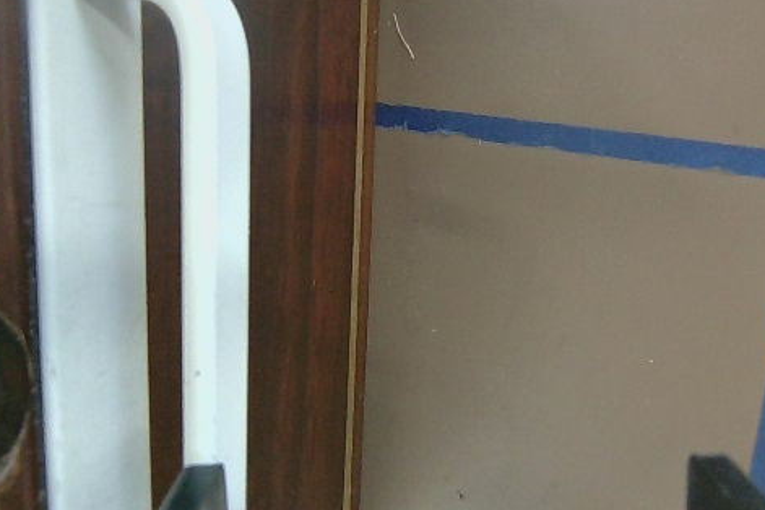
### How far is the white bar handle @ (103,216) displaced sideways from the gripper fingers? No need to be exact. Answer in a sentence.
With respect to the gripper tips, the lateral displacement of the white bar handle @ (103,216) is 3 inches left.

